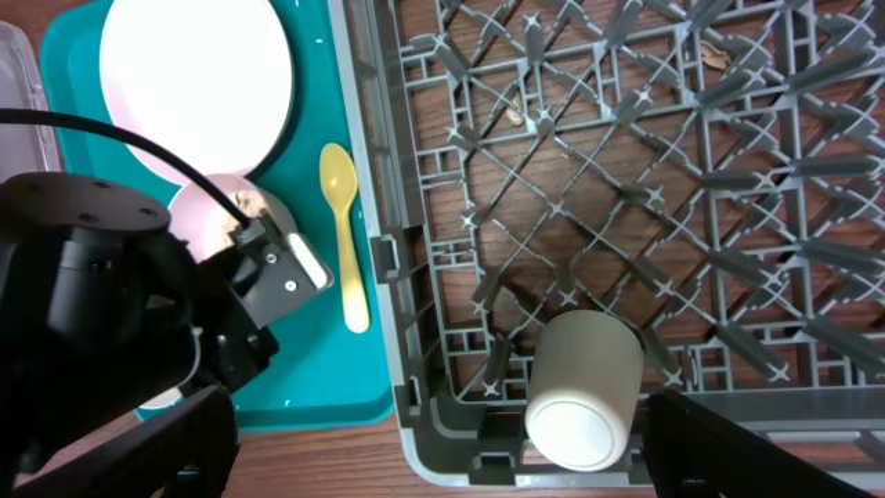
> From the camera's own point of view, is the white cup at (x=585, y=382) toward its left or right?
Options: right | left
right
> If I push the grey rack at (x=797, y=184) from its right side, will it move away from the centre or toward the centre of the photo?
Options: toward the centre | away from the centre
toward the centre
